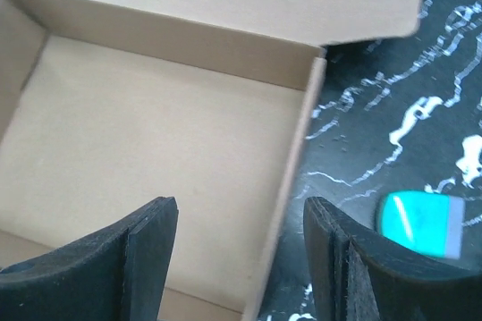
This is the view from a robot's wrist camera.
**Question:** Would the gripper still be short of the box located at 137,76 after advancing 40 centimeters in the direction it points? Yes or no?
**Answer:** no

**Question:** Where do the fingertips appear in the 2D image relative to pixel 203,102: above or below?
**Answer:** below

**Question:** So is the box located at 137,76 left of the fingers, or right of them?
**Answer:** left

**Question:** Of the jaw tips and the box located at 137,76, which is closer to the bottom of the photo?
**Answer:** the jaw tips

